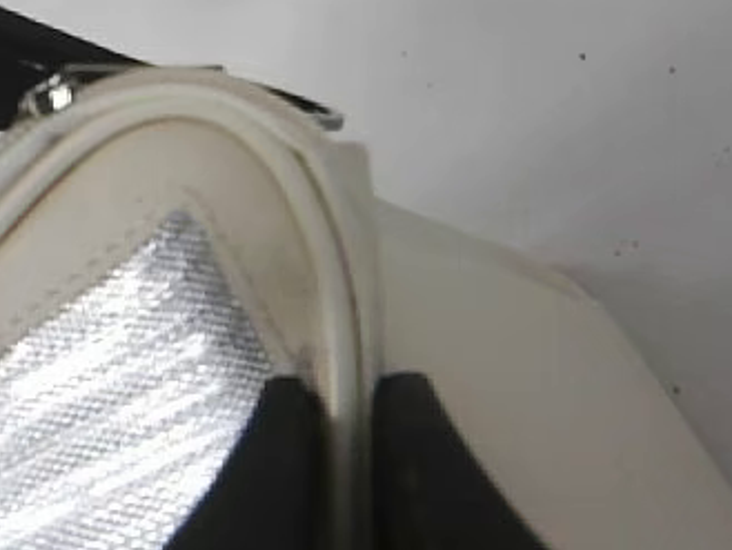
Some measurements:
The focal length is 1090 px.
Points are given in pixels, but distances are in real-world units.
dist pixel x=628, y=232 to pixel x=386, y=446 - 11 cm.
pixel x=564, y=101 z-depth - 21 cm.
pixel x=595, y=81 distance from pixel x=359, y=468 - 12 cm.
